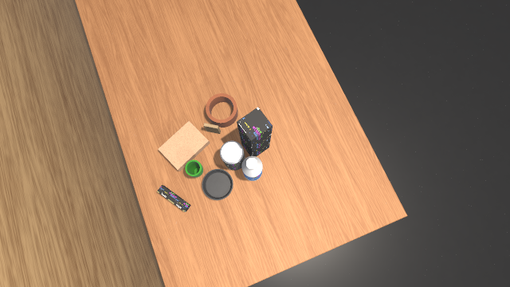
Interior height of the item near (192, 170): 6.8cm
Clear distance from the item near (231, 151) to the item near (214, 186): 1.2cm
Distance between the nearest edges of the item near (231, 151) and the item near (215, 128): 6.4cm
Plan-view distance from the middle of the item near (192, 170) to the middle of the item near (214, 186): 7.6cm
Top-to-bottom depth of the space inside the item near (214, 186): 1.4cm
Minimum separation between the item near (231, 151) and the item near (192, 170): 6.3cm
